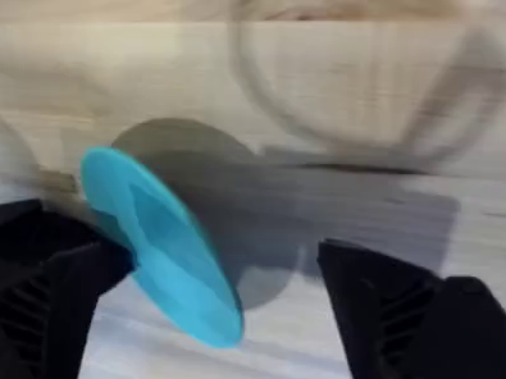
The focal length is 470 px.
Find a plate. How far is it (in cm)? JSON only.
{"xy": [167, 261], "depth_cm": 24.6}
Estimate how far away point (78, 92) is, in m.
0.237
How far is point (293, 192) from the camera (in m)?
0.215
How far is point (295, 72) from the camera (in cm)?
19.0
